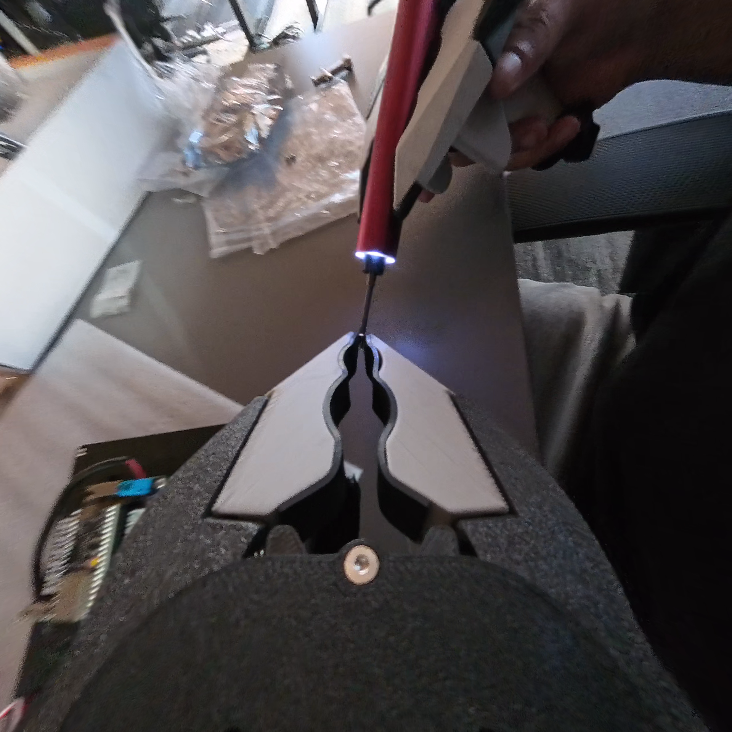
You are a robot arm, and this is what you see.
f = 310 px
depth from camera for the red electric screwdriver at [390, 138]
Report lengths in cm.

roughly 13.5 centimeters

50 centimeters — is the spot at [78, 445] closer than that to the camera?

yes

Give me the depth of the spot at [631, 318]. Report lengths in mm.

roughly 288 millimeters

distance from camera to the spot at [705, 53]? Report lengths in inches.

roughly 6.8 inches

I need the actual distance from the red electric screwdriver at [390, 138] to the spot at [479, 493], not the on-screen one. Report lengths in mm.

roughly 145 millimeters

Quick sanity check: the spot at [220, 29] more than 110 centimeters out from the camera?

yes

